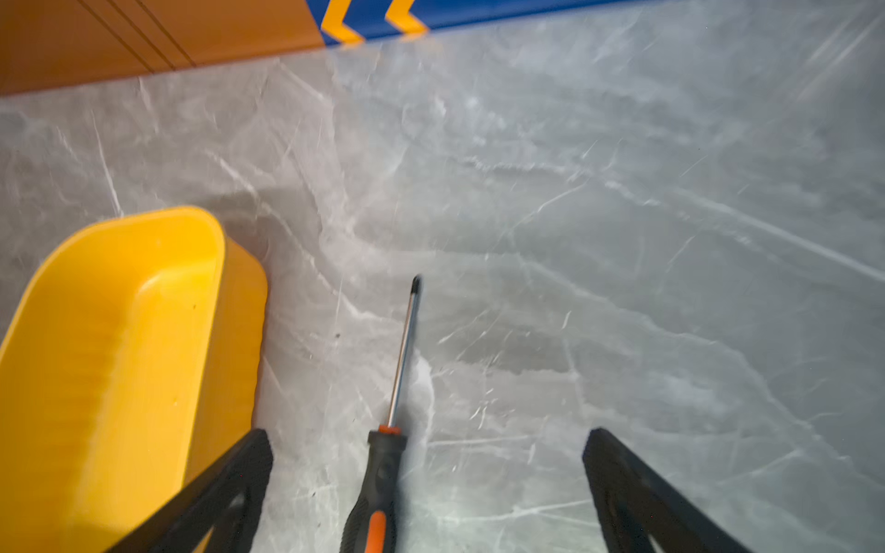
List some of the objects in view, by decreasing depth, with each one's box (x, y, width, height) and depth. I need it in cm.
1. yellow plastic bin: [0, 207, 267, 346]; 26.4 cm
2. black orange screwdriver: [340, 275, 81, 278]; 17.2 cm

